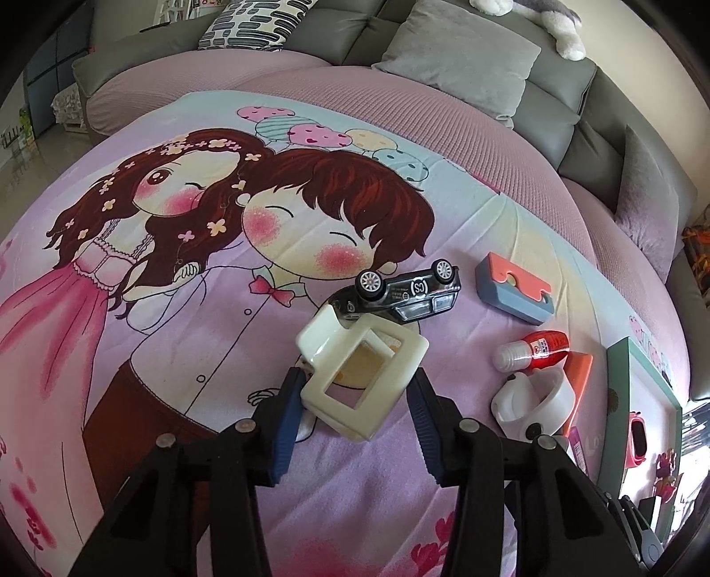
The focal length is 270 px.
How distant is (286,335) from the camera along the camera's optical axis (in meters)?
0.136

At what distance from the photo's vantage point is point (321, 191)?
186 mm

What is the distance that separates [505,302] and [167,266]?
21.8 cm

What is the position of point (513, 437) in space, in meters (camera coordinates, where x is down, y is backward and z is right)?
(0.069, -0.114, 0.084)

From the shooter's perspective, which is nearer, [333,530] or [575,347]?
[333,530]

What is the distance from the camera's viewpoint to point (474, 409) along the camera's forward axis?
0.139 m

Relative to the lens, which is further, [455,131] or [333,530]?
[455,131]

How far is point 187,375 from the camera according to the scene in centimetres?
11.1

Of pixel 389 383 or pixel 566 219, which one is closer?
pixel 389 383

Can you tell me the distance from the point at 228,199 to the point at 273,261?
2.45 inches

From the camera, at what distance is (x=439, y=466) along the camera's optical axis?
0.219 ft

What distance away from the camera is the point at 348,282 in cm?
15.8

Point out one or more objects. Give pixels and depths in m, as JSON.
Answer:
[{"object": "toy car", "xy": [401, 290], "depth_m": 0.128}, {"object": "cream bracket", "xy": [362, 375], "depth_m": 0.134}]

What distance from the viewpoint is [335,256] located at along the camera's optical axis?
16.4 centimetres

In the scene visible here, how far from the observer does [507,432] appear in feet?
0.394

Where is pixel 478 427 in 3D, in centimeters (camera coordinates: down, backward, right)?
(3.8, -7.4, 3.9)

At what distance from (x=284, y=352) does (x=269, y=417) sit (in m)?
0.051

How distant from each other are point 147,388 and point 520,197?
17.62 inches
